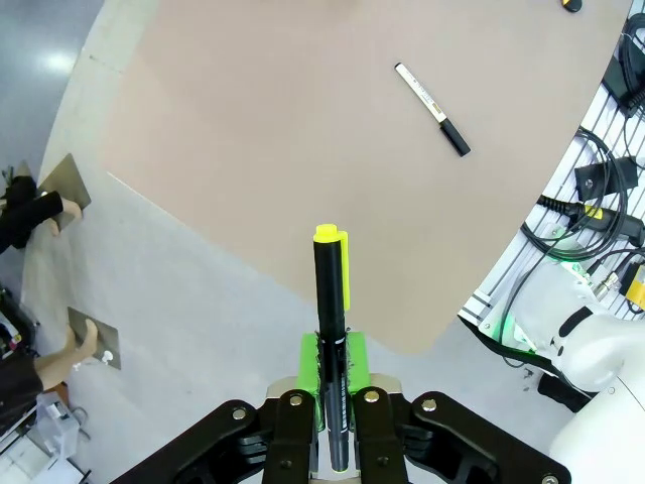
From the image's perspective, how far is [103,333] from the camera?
1.672m

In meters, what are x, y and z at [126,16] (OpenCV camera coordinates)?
(-0.858, -1.010, 1.223)

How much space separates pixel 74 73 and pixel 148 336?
134.9 centimetres

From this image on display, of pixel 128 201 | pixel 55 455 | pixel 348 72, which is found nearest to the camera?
pixel 348 72

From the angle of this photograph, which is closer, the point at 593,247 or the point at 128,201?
the point at 593,247

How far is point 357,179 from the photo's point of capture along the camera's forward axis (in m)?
0.445

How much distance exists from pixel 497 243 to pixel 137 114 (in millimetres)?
532

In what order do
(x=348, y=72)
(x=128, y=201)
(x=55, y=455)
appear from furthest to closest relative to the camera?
(x=55, y=455) > (x=128, y=201) > (x=348, y=72)

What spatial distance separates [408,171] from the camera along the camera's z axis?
434mm

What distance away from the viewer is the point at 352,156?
43.8 cm

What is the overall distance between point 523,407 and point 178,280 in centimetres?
156.4

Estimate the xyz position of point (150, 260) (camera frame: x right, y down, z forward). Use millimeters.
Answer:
(-755, 68, 1502)

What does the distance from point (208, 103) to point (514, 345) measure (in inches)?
25.36

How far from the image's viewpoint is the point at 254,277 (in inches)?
56.80

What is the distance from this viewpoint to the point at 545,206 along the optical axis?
53.5cm

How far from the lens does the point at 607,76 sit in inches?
17.96

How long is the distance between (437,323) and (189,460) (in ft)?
1.473

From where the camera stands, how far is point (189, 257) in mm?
1465

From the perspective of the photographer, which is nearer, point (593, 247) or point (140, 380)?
point (593, 247)

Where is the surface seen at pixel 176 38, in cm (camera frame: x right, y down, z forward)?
(-20.0, -28.6, 42.3)

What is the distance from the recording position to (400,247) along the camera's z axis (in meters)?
0.460

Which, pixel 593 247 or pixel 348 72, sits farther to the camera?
pixel 593 247

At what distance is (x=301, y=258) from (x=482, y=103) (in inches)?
12.12
